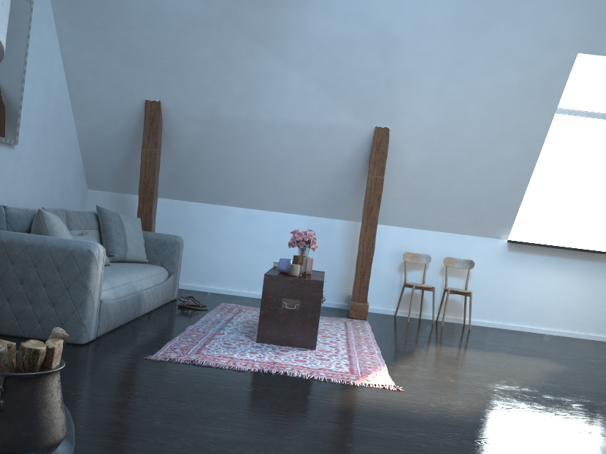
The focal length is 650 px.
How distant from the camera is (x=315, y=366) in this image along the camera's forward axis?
401cm

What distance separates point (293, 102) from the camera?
6099mm

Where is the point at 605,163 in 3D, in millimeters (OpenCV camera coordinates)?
(10434, -2177, 22233)

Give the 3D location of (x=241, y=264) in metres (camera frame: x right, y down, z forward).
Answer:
(-0.67, 0.41, 7.02)

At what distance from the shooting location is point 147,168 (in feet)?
20.9

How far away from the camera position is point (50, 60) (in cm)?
583

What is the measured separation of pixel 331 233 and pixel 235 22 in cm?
244

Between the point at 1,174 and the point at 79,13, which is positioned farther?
the point at 79,13

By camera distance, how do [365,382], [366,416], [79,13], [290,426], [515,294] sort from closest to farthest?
1. [290,426]
2. [366,416]
3. [365,382]
4. [79,13]
5. [515,294]

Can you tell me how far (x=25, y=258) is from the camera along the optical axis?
12.6ft

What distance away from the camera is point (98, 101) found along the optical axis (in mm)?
6325

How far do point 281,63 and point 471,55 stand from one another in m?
1.67

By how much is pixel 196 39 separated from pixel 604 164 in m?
20.0

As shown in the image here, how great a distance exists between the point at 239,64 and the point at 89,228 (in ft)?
6.46

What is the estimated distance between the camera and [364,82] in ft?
19.3

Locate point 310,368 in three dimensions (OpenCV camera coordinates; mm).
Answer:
(47, 866, 3937)

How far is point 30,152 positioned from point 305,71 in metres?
2.52

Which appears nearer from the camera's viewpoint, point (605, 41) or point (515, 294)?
point (605, 41)

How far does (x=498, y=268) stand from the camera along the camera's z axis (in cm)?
691

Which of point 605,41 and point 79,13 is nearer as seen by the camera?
point 605,41

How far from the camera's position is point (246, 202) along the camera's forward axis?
274 inches

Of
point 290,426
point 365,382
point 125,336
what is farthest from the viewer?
point 125,336

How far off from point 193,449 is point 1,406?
0.71 meters
